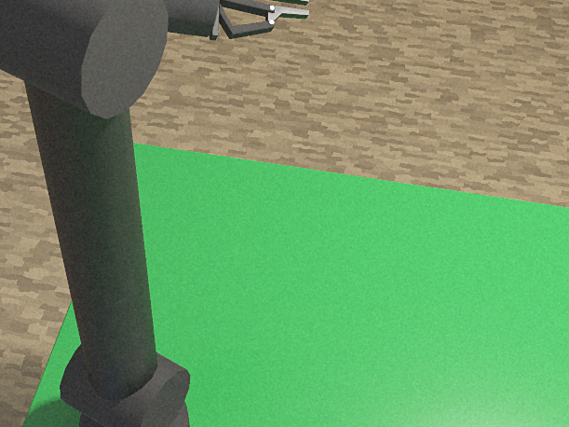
**what is distance of point x=46, y=24 to the camera
[meters] Answer in a sentence.**
I'd estimate 0.558 m.

**Need depth of point x=197, y=383 from the camera. [meters] Answer in a sentence.**
It's about 1.062 m away.

**Depth reading at point x=292, y=356 in meters? Tell me briefly.**
Maybe 1.087 m.

**Range to point x=136, y=400 in meters? Answer in a sentence.**
That's 0.888 m.

**distance camera point x=57, y=298
[meters] Tell me briefly.**
2.182 m, roughly.

**Which one is closer to the lens, point x=560, y=305 or point x=421, y=146, in this image? Tell me briefly.**
point x=560, y=305

**Please determine how far apart point x=46, y=24 and point x=136, y=400 are. [meters] Answer in a sentence.**
It comes to 0.439 m.

**Estimate, in the real 3D scene, the distance from point x=560, y=305 to point x=292, y=356. [meters] Answer in a sentence.**
It comes to 0.336 m.

